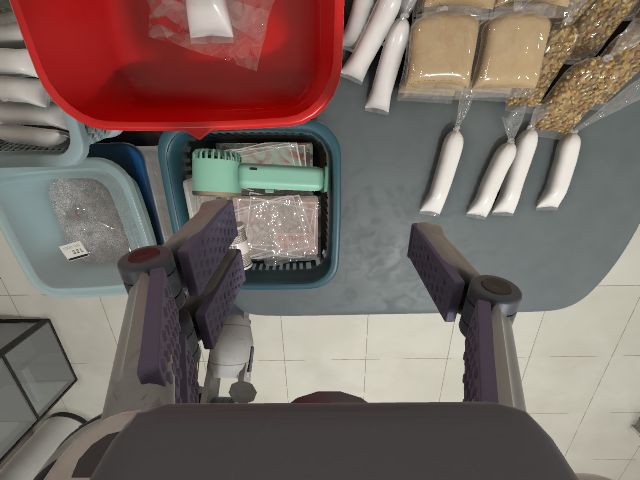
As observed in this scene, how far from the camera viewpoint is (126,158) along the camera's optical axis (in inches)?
21.55

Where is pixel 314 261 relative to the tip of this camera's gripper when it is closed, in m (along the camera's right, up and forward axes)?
(-0.010, -0.027, 0.317)

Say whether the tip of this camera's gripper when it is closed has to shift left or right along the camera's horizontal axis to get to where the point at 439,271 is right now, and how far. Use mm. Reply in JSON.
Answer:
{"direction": "right", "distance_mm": 42}

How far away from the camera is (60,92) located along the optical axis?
0.192 metres

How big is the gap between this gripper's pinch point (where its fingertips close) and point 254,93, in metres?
0.183

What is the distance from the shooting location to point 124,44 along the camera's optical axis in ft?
0.768

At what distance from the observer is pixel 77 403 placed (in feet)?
5.182

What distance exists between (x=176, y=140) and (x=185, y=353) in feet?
1.076

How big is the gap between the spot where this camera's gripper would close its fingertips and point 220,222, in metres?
0.047

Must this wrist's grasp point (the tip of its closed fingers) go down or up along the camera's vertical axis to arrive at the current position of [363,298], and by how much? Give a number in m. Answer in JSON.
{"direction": "down", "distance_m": 0.101}

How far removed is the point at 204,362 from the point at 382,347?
888 mm

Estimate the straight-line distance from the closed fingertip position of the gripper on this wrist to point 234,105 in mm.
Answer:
168

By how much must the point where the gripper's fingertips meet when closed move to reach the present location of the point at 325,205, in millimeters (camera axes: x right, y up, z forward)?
(6, 56, 290)

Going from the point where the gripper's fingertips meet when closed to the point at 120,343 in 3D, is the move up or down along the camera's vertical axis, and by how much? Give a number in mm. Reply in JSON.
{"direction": "down", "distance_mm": 17}

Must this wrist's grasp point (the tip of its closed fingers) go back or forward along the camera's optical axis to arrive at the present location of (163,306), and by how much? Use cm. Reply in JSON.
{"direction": "back", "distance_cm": 6.1}

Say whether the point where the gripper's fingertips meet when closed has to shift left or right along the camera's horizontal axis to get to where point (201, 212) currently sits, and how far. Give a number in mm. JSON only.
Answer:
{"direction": "left", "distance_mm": 51}

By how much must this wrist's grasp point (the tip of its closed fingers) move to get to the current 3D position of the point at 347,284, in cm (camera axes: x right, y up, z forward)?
(4.8, -7.4, 39.5)

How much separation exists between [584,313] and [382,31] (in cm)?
162.8

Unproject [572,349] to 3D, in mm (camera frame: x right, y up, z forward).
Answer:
(1231, -534, 1427)

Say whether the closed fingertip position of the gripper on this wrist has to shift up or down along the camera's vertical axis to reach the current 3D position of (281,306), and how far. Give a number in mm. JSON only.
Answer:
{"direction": "down", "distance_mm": 118}
